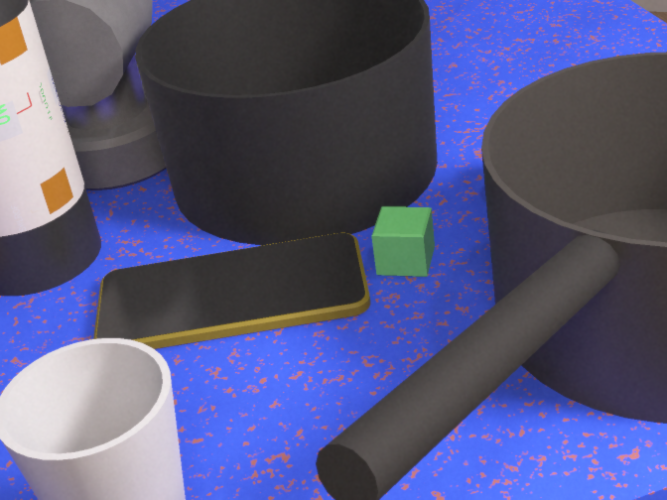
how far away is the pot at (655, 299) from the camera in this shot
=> 17.0 inches
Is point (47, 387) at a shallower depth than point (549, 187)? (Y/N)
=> Y
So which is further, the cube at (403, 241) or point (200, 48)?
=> point (200, 48)
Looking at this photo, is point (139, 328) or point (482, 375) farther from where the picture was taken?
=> point (139, 328)
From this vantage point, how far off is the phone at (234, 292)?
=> 22.6 inches
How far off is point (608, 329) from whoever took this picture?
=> 17.7 inches
